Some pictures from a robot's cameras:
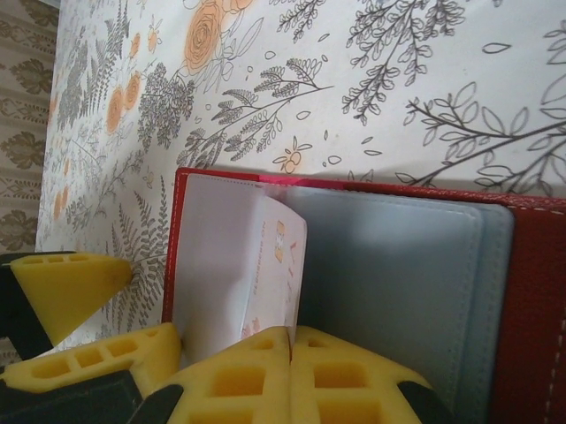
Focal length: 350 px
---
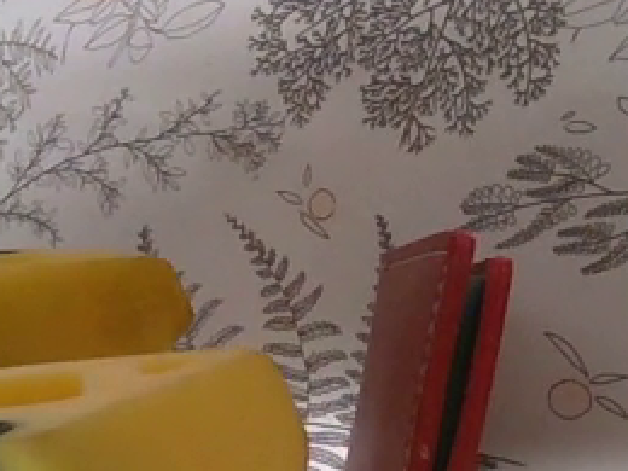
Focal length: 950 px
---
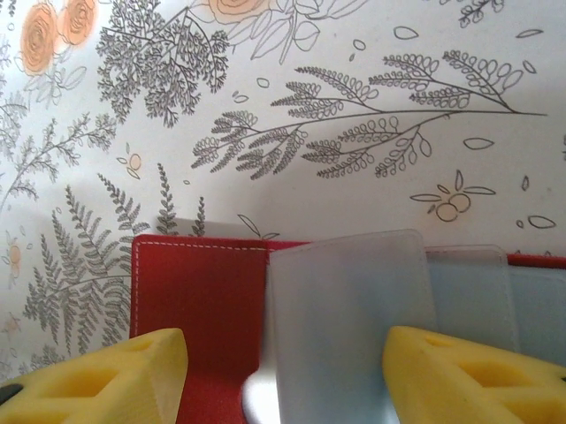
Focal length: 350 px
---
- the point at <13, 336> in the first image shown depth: 19 cm
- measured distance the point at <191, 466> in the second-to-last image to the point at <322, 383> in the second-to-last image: 13 cm
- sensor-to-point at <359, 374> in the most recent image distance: 10 cm
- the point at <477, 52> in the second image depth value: 21 cm
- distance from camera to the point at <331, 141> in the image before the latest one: 22 cm
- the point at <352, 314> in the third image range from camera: 10 cm
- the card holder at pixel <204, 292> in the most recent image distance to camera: 12 cm
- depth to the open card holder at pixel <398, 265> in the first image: 8 cm
